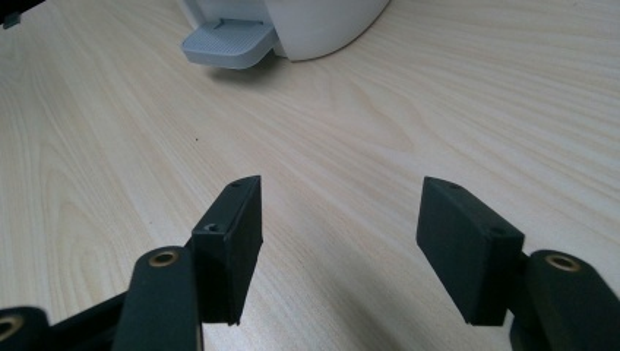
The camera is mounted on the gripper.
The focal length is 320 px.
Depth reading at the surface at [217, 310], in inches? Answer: 3in
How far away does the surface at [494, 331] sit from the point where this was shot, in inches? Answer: 4in
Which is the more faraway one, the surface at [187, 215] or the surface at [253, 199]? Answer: The surface at [187, 215]
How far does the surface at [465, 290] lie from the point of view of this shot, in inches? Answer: 3in
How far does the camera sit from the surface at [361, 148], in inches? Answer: 7in
